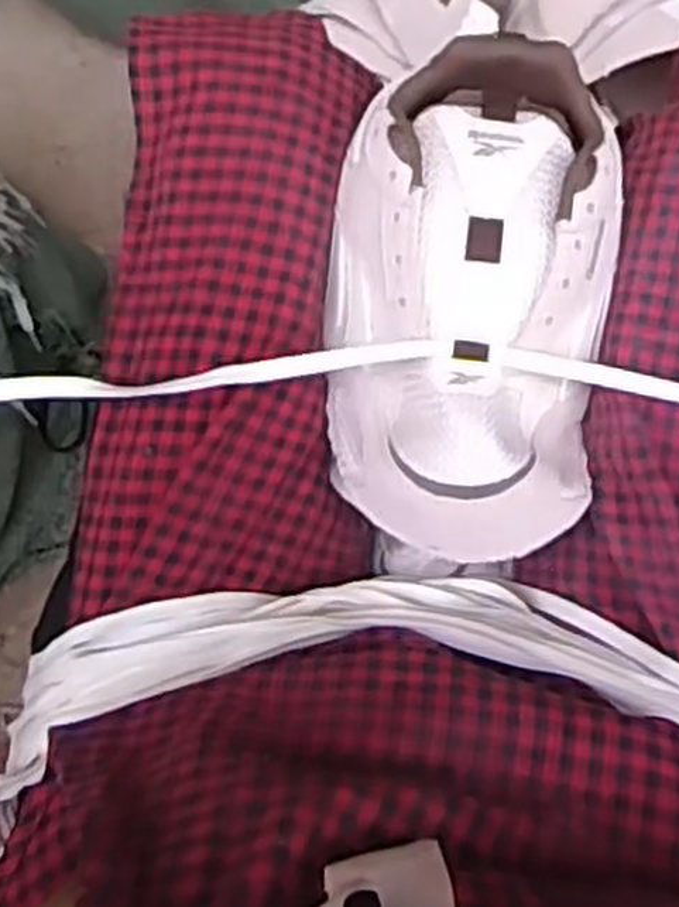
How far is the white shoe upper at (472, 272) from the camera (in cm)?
49.1
